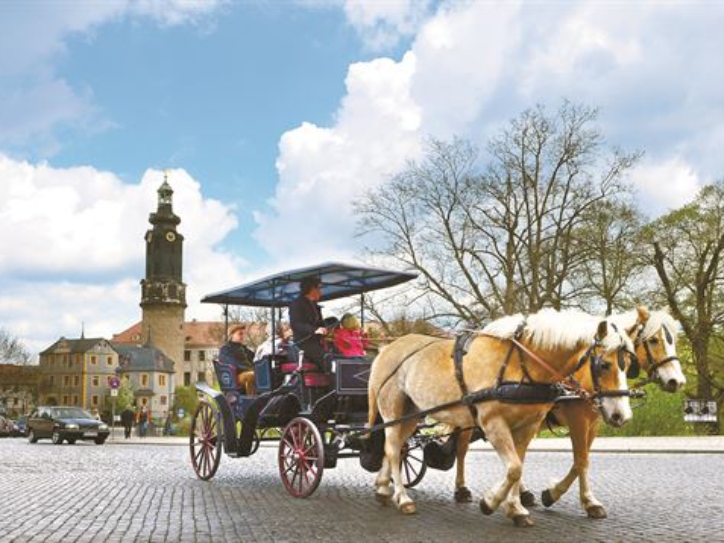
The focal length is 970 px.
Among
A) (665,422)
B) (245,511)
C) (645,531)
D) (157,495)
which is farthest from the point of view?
(665,422)

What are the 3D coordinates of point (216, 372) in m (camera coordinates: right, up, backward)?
(-2.10, -1.45, -13.96)

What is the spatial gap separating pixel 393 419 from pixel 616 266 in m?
25.7

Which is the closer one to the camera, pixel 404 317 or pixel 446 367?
pixel 446 367

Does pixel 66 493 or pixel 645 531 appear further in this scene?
pixel 66 493

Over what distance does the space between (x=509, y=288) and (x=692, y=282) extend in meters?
7.37

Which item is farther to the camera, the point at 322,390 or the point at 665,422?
the point at 665,422

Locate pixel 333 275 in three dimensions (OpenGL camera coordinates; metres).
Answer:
(-0.38, -0.05, -12.86)

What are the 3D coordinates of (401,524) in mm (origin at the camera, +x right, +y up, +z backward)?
(368, -2354, -9030)

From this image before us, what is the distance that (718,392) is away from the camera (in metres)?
36.9

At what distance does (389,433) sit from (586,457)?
207 centimetres

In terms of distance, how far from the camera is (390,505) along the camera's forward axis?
10483 mm

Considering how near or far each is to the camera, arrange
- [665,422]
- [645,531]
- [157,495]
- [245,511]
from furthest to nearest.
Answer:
1. [665,422]
2. [157,495]
3. [245,511]
4. [645,531]

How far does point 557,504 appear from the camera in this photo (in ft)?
35.3

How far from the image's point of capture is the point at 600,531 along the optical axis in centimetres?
847

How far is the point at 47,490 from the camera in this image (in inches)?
521

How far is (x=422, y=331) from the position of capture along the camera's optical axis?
33.1 m

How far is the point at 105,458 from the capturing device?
2341cm

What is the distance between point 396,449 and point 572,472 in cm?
182

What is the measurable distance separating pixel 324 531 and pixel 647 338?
12.0 ft

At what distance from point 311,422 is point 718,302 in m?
28.2

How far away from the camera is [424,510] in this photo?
10.2m

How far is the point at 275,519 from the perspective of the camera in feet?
31.0
